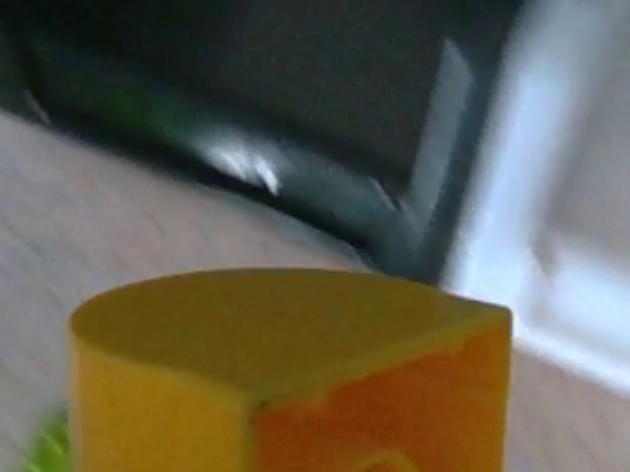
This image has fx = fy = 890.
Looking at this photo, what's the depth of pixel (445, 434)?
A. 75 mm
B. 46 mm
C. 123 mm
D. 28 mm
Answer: A.
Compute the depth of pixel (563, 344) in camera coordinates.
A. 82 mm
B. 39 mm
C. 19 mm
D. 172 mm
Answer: D.
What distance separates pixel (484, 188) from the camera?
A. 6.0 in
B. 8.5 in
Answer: A.
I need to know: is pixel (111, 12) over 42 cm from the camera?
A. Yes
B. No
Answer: B.
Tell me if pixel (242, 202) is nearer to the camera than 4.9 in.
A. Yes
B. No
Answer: B.
